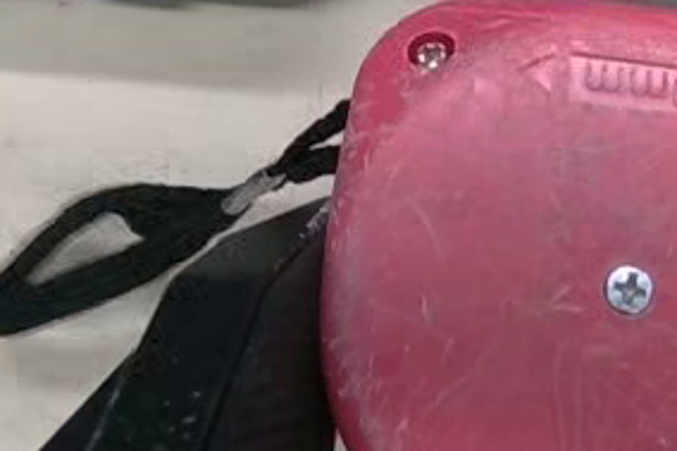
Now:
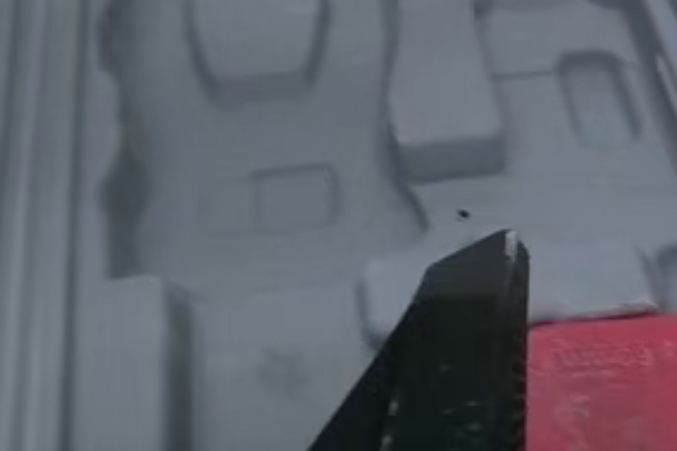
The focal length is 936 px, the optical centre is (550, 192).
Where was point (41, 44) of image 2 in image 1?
out of view
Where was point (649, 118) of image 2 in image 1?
out of view
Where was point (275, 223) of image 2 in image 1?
out of view
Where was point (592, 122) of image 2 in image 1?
out of view
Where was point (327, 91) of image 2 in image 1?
out of view
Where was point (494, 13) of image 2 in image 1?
out of view
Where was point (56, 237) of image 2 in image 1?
out of view
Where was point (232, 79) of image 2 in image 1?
out of view
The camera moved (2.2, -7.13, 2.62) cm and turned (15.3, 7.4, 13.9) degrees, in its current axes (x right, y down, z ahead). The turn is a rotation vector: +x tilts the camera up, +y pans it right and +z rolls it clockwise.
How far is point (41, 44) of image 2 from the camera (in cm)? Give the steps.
Same point in image 1: out of view, so can't triangulate
Depth ≈ 16.6 cm
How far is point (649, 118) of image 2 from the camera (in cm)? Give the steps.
Same point in image 1: out of view, so can't triangulate
Depth ≈ 18.8 cm
